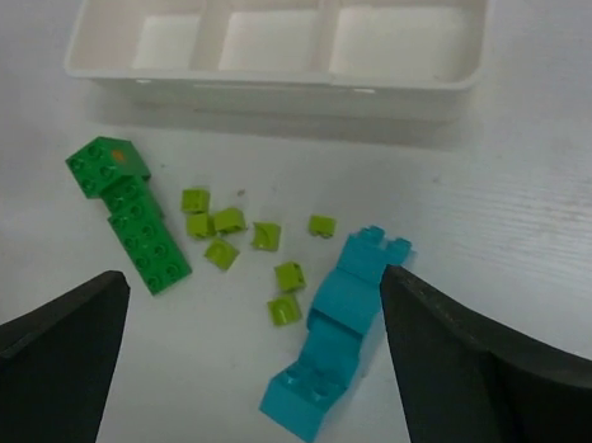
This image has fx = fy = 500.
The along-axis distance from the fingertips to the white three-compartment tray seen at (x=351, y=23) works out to 0.242 m.
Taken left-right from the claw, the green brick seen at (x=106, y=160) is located 0.104 m left.
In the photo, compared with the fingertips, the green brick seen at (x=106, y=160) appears higher.
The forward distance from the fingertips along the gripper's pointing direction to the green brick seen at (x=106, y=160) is 0.163 m.
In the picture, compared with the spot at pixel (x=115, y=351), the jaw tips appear higher.
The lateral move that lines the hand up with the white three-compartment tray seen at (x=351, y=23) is 0.062 m right.
